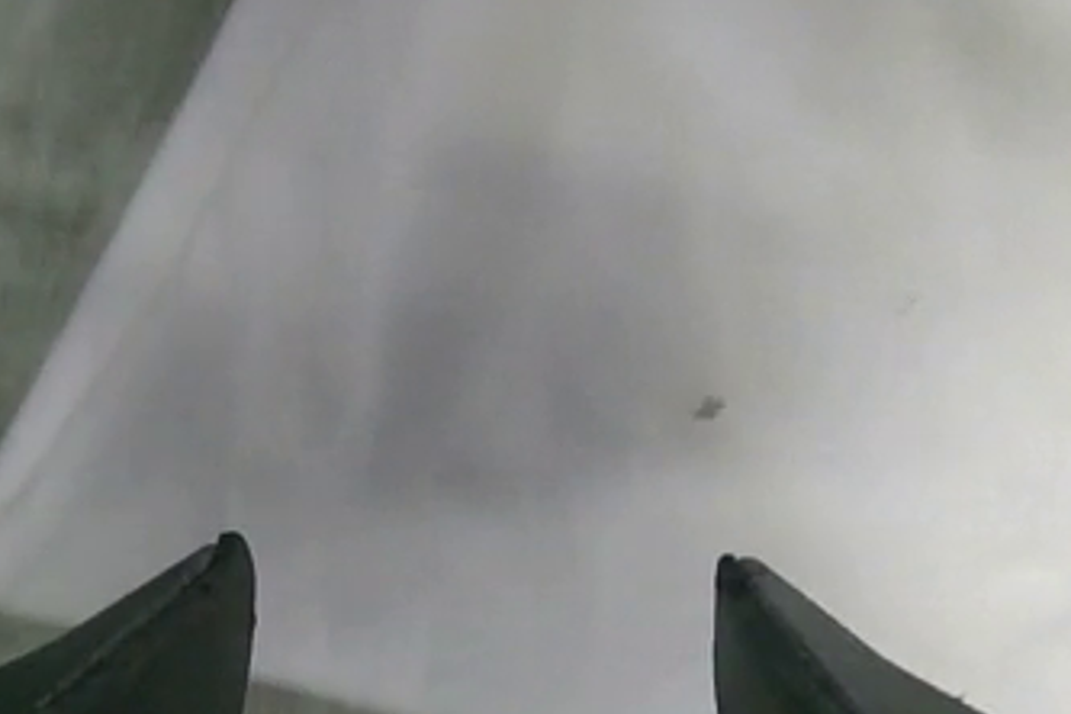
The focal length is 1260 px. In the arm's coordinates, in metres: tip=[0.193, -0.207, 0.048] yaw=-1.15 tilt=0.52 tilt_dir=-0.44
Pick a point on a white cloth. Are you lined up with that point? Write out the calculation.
White cloth: at (924, 130)
Where the gripper would land: (382, 420)
Offset right in the picture ≈ 0.075 m
Offset up in the picture ≈ 0.038 m
Picture right, in the arm's axes = (cos(yaw), sin(yaw)) = (cos(-1.15), sin(-1.15)) = (0.408, -0.913)
Picture up, in the arm's axes = (-sin(yaw), cos(yaw)) = (0.913, 0.408)
Move = offset right * picture right + offset up * picture up = 0.075 * (0.408, -0.913) + 0.038 * (0.913, 0.408) = (0.065, -0.053) m
Target = tip + move = (0.193, -0.207) + (0.065, -0.053) = (0.258, -0.260) m
Distance to move = sqrt(0.065^2 + (-0.053)^2) = 0.084 m
Lined up (within 0.02 m)? 0.084 >= 0.02, so no
